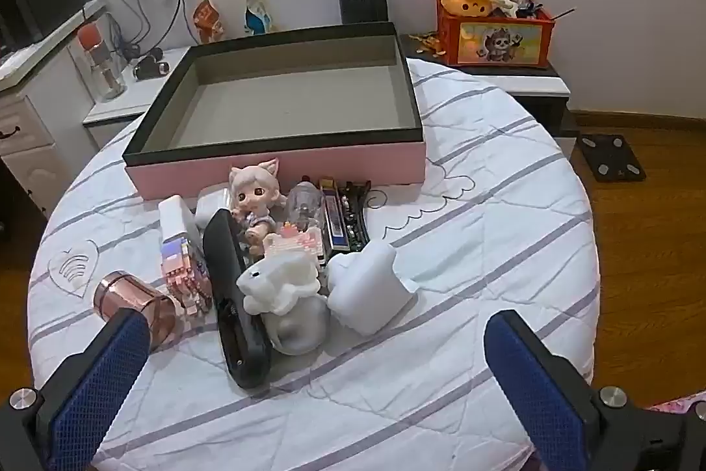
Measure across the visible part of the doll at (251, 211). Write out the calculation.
True size ~ 4.3 cm
Edges: (232, 215), (281, 205)
Apparent size = sqrt((281 - 232)**2 + (215 - 205)**2) = 50 px
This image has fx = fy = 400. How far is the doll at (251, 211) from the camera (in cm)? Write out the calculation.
Distance from the camera = focal length * true size / apparent size = 400 * 4.3 / 50 = 34.4 cm
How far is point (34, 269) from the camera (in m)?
0.35
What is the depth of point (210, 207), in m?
0.35
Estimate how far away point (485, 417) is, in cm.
20.8
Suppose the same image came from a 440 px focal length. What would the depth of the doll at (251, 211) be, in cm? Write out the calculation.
Distance from the camera = focal length * true size / apparent size = 440 * 4.3 / 50 = 37.8 cm
